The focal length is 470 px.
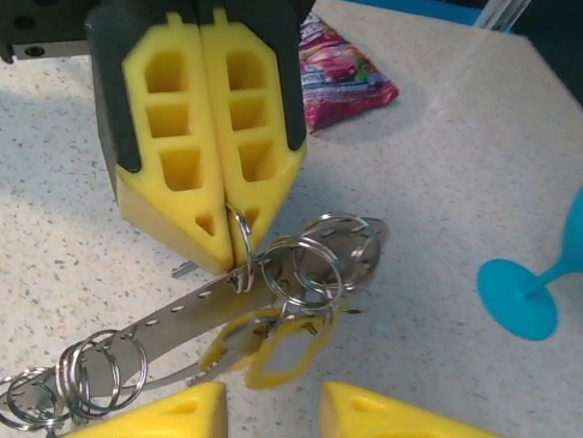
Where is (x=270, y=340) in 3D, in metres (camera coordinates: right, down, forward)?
(-0.006, 0.035, 0.133)

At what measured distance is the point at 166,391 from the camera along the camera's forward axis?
261mm

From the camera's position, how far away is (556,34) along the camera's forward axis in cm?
70.4

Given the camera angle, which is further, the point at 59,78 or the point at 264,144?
the point at 59,78

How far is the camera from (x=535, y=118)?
0.600m

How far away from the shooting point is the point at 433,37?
0.648 metres

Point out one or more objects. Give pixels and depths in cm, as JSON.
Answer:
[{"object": "yellow-headed key", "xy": [289, 353], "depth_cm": 14.4}]

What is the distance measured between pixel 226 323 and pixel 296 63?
75 mm

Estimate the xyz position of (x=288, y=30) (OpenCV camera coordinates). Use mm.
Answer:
(-1, -50, 125)

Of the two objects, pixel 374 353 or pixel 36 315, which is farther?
pixel 374 353

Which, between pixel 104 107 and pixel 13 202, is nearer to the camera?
pixel 104 107

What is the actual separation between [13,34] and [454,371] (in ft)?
1.062

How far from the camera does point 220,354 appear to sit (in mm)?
145

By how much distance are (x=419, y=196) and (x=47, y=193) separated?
0.310 m

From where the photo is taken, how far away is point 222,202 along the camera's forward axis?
121mm

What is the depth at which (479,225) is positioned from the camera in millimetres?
439

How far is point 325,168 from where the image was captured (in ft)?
1.378

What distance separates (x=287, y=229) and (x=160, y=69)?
0.253 metres
